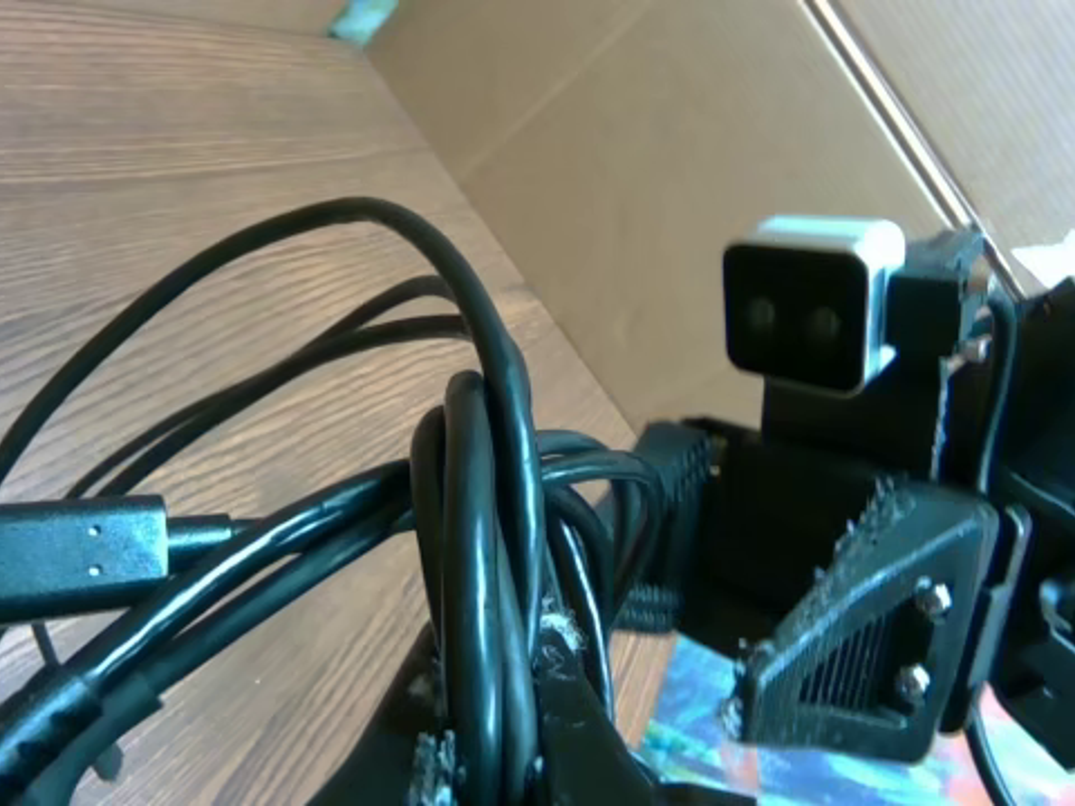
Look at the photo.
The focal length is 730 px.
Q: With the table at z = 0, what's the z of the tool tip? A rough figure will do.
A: 35 centimeters
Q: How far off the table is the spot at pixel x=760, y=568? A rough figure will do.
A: 33 centimeters
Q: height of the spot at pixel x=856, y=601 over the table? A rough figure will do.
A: 37 centimeters
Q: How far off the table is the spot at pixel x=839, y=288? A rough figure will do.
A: 39 centimeters
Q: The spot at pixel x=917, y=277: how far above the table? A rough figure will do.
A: 41 centimeters
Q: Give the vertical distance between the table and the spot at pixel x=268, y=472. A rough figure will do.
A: 0 centimeters
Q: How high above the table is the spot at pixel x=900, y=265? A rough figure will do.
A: 40 centimeters
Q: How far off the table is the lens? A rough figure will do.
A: 42 centimeters
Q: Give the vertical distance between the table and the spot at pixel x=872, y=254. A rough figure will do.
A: 40 centimeters
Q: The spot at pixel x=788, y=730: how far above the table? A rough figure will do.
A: 35 centimeters
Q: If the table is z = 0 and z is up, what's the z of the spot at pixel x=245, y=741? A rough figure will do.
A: 0 centimeters
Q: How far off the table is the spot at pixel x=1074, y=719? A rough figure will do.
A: 37 centimeters
